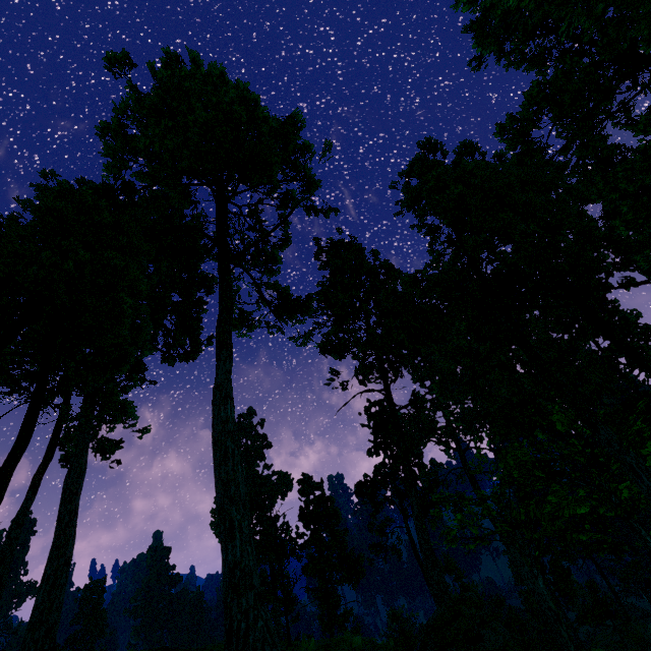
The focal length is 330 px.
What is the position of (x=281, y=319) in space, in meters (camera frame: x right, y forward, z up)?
(-3.17, 23.30, 0.40)

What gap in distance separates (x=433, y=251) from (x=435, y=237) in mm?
1816

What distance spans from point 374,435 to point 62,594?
92.6 ft

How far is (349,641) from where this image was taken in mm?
9586

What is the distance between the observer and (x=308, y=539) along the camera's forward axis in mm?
38906

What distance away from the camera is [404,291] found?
24.3 meters

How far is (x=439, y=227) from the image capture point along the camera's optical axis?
2805cm

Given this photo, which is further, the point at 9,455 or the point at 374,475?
the point at 374,475

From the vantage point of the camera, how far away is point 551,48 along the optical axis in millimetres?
20406

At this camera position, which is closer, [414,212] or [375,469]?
[414,212]

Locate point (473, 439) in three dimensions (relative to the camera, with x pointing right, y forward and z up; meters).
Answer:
(26.67, 58.66, -20.62)

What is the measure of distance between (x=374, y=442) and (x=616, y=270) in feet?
88.7

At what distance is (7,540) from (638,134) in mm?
39282

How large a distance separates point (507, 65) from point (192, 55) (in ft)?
73.7

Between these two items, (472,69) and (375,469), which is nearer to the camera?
(472,69)

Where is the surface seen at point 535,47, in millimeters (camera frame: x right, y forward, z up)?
(15225, 23594, 20165)

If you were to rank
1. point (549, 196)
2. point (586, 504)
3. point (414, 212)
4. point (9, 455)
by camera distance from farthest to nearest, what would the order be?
1. point (414, 212)
2. point (549, 196)
3. point (586, 504)
4. point (9, 455)

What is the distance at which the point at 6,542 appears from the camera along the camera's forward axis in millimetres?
19438

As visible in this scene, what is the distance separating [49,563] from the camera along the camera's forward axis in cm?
1557

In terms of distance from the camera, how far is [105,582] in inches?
2451

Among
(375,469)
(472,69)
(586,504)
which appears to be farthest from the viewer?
(375,469)

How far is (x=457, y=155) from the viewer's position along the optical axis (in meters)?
29.6

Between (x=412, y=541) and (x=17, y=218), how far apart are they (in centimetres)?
3755
